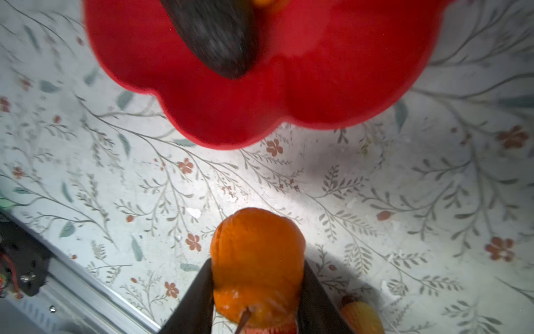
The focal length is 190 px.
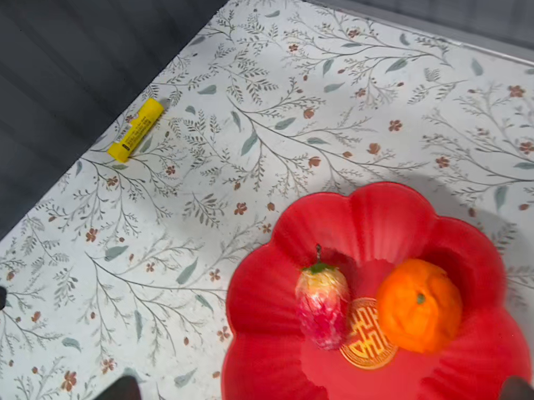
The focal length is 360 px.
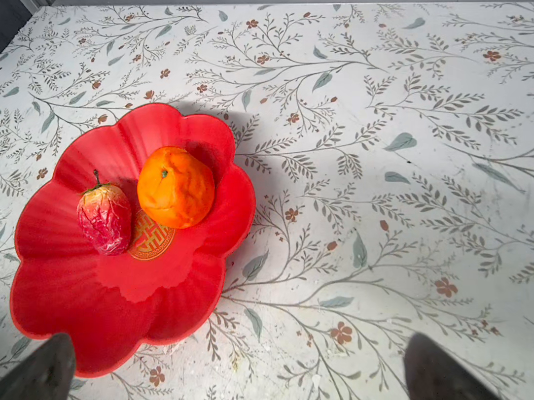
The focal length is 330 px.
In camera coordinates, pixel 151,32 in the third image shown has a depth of fifty-one centimetres.
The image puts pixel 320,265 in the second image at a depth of thirty-four centimetres.
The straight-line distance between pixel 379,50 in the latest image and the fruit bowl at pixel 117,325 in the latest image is forty centimetres.
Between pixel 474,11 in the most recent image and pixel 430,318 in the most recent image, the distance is thirty-four centimetres.
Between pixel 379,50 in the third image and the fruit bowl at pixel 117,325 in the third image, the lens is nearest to the fruit bowl at pixel 117,325 in the third image.
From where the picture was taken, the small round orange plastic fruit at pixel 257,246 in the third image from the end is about eight centimetres away.
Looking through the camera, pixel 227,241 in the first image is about eight centimetres away.
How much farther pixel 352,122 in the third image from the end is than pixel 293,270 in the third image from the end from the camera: two centimetres.
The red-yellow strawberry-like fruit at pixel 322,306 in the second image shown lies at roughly thirty-two centimetres from the camera.
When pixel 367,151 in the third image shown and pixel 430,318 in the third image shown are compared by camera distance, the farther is pixel 367,151 in the third image shown.
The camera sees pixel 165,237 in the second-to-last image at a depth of forty-seven centimetres.
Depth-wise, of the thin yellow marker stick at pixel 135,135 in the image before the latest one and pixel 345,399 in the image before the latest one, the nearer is pixel 345,399 in the image before the latest one.
